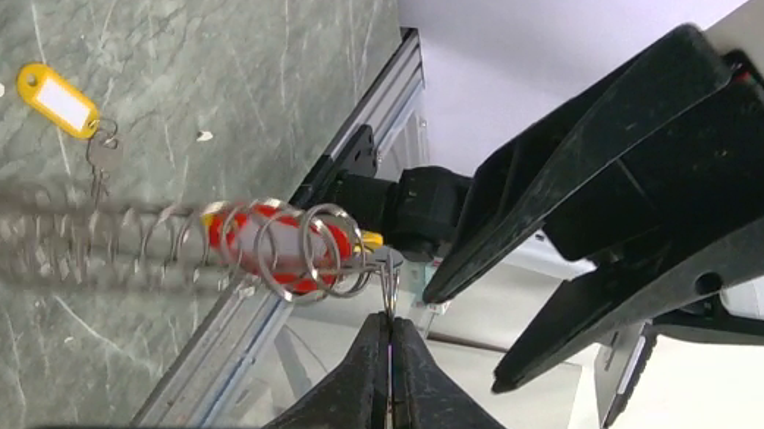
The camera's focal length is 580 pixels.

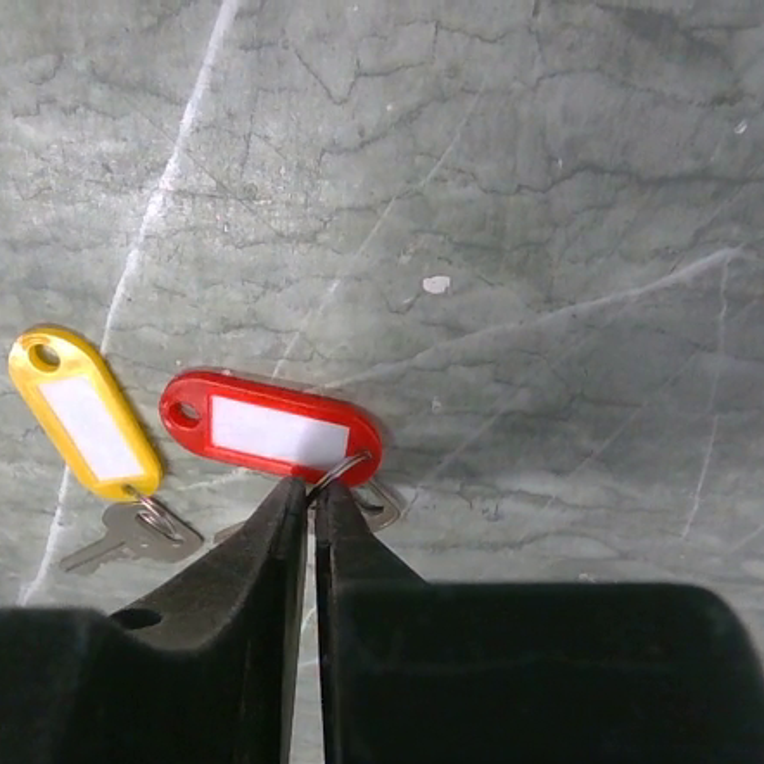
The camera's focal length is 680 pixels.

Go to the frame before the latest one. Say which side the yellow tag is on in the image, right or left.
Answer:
left
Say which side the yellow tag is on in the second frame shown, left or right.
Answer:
left
